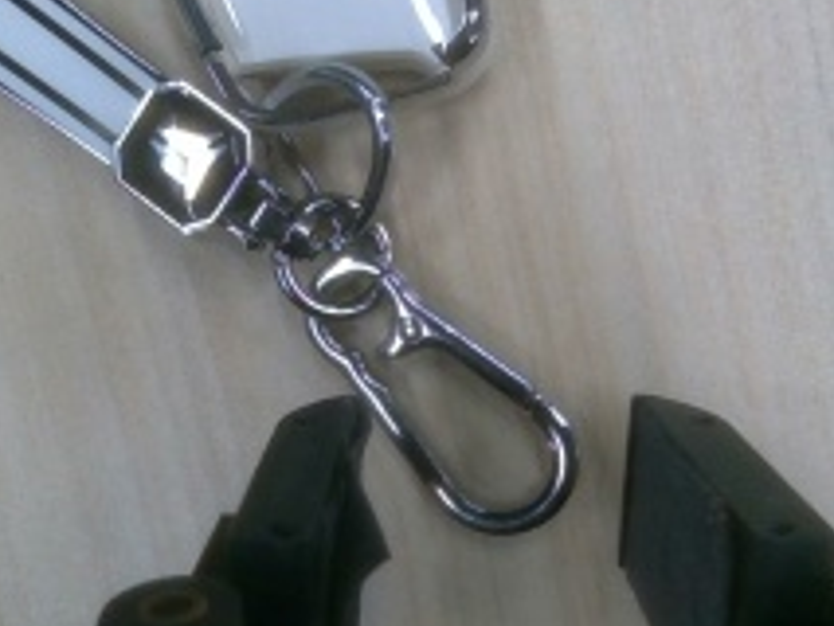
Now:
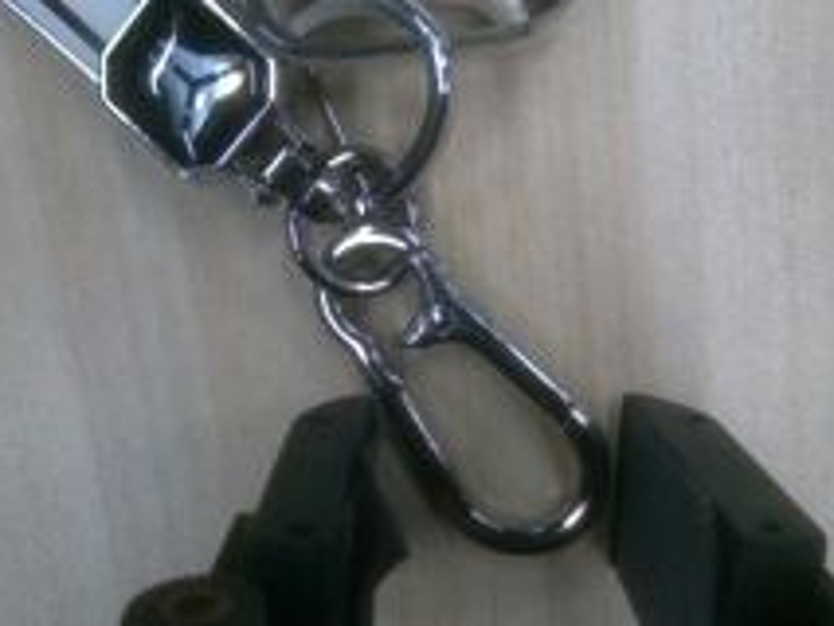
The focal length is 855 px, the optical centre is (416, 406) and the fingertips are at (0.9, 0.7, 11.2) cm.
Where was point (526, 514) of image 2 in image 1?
[511, 498]
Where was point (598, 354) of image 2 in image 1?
[560, 349]
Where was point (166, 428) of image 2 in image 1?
[195, 455]
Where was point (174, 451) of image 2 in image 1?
[203, 475]
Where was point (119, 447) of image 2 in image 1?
[157, 476]
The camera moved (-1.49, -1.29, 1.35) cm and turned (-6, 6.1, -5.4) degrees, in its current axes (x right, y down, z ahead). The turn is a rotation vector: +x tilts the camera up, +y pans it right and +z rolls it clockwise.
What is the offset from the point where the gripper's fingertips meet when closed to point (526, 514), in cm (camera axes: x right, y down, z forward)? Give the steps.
Same point in image 1: (511, 498)
Lens distortion: small
Without the rotation = (511, 498) rotated by (6, -6.1, 5.4) degrees = (415, 412)
Disparity in x = 415 - 526 = -111 px
Pixels from centre = 415 - 416 = -1 px
Depth = (focal length * move right - pixels from centre * move ahead) / disparity = (855 * (-1.49) - (-1) * 1.35) / (-111) = (-1273.95 - (-1.35)) / (-111) = -1272.6 / (-111) = 11.5 cm
Right of the camera = (x - centre x) * depth / focal length = (526 - 416) * 11.5 / 855 = 1.5 cm
Down from the camera = (y - centre y) * depth / focal length = (514 - 406) * 11.5 / 855 = 1.5 cm
From the fingertips = (right, down, depth) - fingertips = (1.5, 1.5, 11.5) - (0.9, 0.7, 11.2) = (0.6, 0.8, 0.3) cm
Between the fingers? yes
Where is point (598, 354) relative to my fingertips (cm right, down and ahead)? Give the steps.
Same point in image 1: (560, 349)
Lens distortion: small
Without the rotation = (560, 349) rotated by (6, -6.1, 5.4) degrees = (478, 269)
Disparity in x = 478 - 598 = -120 px
Pixels from centre = 478 - 416 = 62 px
Depth = (focal length * move right - pixels from centre * move ahead) / disparity = (855 * (-1.49) - 62 * 1.35) / (-120) = (-1273.95 - 83.7) / (-120) = -1357.65 / (-120) = 11.3 cm
Right of the camera = (x - centre x) * depth / focal length = (598 - 416) * 11.3 / 855 = 2.4 cm
Down from the camera = (y - centre y) * depth / focal length = (354 - 406) * 11.3 / 855 = -0.7 cm
From the fingertips = (right, down, depth) - fingertips = (2.4, -0.7, 11.3) - (0.9, 0.7, 11.2) = (1.5, -1.4, 0.1) cm
Between the fingers? maybe
